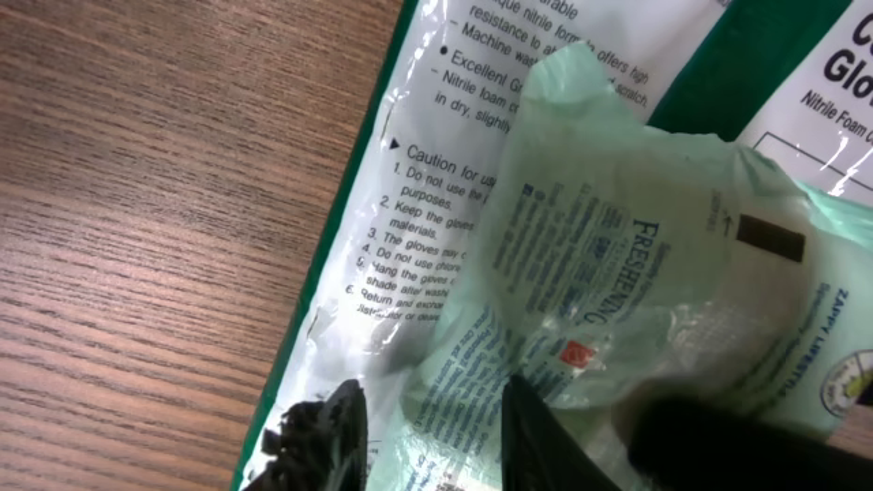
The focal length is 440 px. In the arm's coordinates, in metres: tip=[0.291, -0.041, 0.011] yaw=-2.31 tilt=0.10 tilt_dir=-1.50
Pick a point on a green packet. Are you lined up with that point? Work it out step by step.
Green packet: pixel (664, 272)
Spot straight below the gripper: (433, 392)
Gap right in the picture: about 0.035 m
Gap up in the picture: about 0.037 m
Picture right, in the arm's axes = (cos(yaw), sin(yaw)) = (cos(-2.31), sin(-2.31)) = (-0.674, -0.739)
Picture up, in the arm's axes = (-sin(yaw), cos(yaw)) = (0.739, -0.674)
Move = gap right * picture right + gap up * picture up = 0.035 * (-0.674, -0.739) + 0.037 * (0.739, -0.674) = (0.004, -0.051) m
New position = tip + move = (0.291, -0.041) + (0.004, -0.051) = (0.295, -0.092) m
Distance to move = sqrt(0.004^2 + (-0.051)^2) = 0.051 m
Lined up (within 0.02 m)? 0.051 >= 0.02, so no
